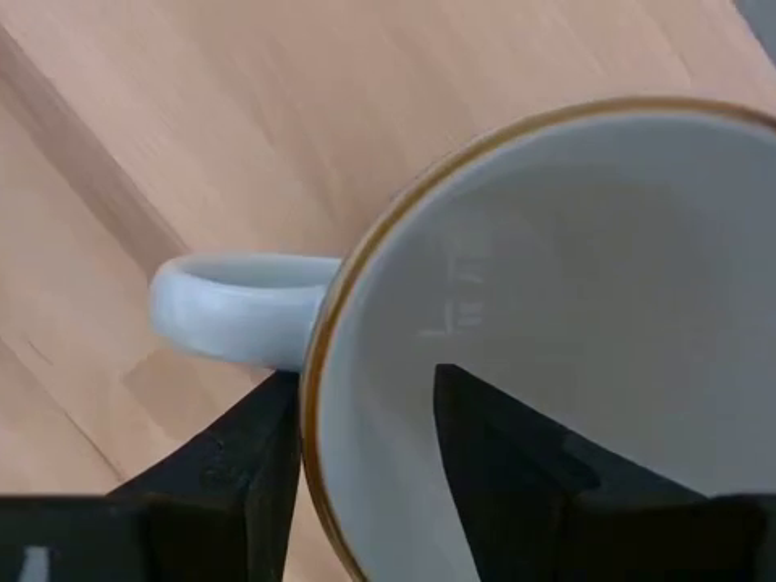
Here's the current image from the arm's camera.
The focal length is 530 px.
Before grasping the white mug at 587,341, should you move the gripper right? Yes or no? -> Yes.
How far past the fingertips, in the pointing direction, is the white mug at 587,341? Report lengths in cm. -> 1.6 cm.
